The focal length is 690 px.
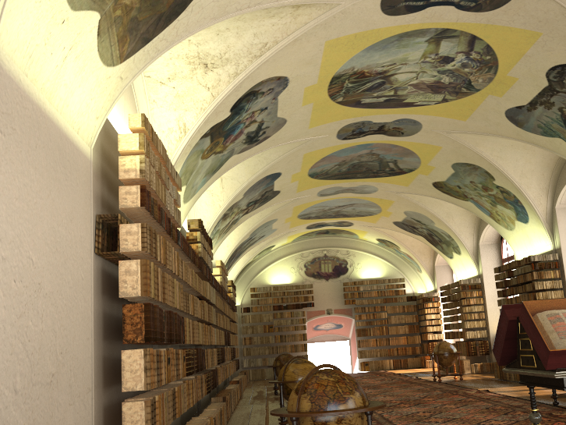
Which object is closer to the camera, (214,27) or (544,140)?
(214,27)

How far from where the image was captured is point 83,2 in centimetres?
679

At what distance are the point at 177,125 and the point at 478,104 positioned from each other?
8.02 m

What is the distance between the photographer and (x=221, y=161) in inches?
640

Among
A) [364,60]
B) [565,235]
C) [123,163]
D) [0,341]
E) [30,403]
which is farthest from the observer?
[565,235]

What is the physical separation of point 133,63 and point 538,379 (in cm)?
622

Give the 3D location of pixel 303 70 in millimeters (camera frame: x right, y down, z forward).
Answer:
(420, -2868, 13912)

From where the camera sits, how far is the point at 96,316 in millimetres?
8717

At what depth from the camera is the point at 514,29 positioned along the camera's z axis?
43.0 ft

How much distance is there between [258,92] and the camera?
13801 millimetres

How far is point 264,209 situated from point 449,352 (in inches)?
334

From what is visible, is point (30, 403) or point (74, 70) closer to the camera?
point (30, 403)

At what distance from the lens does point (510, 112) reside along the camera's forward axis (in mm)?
16924

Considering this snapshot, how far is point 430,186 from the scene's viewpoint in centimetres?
2505

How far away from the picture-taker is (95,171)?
29.8ft

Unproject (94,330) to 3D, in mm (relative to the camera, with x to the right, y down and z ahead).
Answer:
(-2299, 1439, 8606)

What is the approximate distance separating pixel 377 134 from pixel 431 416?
8746 millimetres

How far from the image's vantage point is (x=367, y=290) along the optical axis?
37728 millimetres

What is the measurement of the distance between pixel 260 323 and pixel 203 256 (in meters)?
21.5

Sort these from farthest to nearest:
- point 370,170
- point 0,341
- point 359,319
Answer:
point 359,319 → point 370,170 → point 0,341

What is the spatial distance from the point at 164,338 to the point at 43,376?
361cm

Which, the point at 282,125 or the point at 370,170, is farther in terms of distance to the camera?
the point at 370,170

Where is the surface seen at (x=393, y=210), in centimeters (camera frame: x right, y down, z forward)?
(484, -10, 3011)
